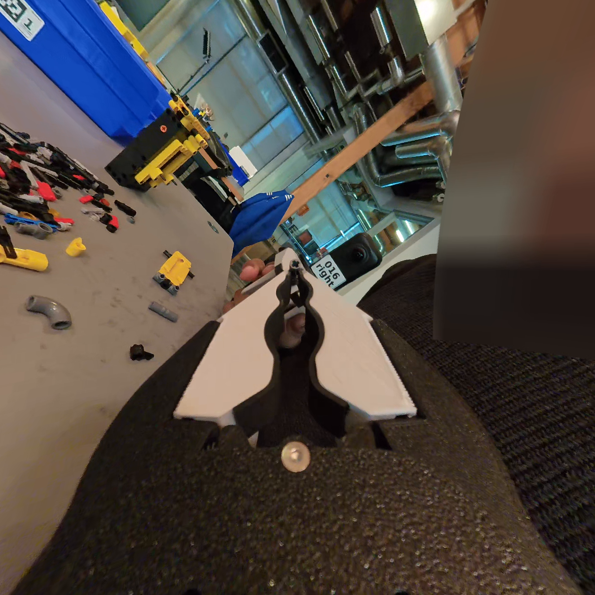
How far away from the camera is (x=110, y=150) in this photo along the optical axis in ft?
1.128

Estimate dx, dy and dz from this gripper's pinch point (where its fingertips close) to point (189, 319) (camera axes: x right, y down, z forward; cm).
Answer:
(-10.4, 3.6, 8.8)

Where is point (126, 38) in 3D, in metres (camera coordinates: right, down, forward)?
(-1.996, -3.027, 2.915)

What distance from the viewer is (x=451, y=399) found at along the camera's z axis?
0.221ft

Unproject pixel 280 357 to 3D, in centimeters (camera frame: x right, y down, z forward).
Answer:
(-2.1, 7.5, 31.2)

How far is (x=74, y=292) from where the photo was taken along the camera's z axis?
6.04 inches

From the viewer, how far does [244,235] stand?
1974mm

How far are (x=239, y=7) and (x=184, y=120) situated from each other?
273.95 inches

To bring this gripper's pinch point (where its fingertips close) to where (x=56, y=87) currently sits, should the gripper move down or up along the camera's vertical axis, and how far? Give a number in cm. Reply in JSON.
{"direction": "up", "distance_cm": 26.0}

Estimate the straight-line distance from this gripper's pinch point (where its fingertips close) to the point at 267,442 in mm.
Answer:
156

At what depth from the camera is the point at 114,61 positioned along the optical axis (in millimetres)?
327

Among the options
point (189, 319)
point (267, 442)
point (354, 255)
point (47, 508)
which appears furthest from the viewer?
point (354, 255)

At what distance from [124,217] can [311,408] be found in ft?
0.942

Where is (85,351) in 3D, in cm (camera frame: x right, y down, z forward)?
(-11.5, 2.9, 13.6)

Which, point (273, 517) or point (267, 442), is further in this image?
point (267, 442)

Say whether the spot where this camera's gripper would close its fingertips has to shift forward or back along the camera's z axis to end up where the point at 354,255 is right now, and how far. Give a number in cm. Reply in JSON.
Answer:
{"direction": "forward", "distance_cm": 14.1}

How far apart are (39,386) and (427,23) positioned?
3.010m

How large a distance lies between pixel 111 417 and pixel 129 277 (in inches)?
4.75

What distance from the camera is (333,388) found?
0.070m

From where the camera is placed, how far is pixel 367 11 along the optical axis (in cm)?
291.2

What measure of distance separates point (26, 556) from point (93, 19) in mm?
502

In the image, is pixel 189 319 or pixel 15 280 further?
pixel 189 319

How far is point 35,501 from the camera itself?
0.284 feet

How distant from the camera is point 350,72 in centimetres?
370.7

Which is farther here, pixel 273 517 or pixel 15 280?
pixel 15 280

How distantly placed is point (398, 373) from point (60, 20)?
525mm

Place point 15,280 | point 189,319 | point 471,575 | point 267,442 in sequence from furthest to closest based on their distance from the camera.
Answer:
point 189,319, point 267,442, point 15,280, point 471,575
